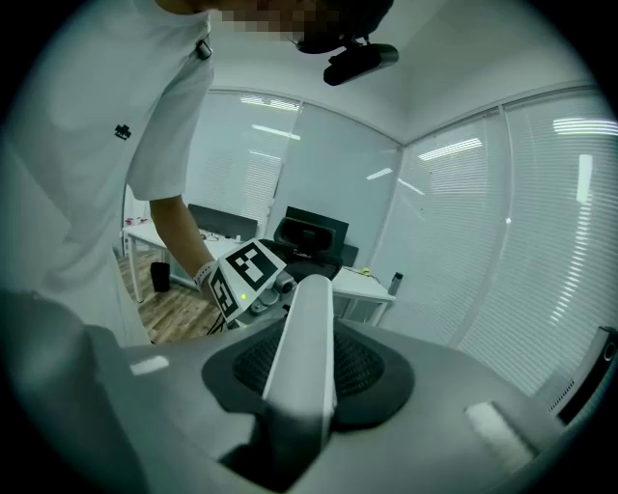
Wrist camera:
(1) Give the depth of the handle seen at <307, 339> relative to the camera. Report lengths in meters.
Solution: 0.078 metres
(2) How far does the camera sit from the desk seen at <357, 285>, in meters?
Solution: 1.189 metres
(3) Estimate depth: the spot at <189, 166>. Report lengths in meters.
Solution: 1.229 metres
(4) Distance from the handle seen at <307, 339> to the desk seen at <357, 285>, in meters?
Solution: 1.219 metres
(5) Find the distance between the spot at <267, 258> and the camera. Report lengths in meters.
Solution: 0.195 metres
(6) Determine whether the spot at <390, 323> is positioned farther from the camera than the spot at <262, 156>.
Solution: no
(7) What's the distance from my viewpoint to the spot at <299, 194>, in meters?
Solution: 1.437 metres
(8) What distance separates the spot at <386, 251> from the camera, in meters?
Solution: 1.429 metres
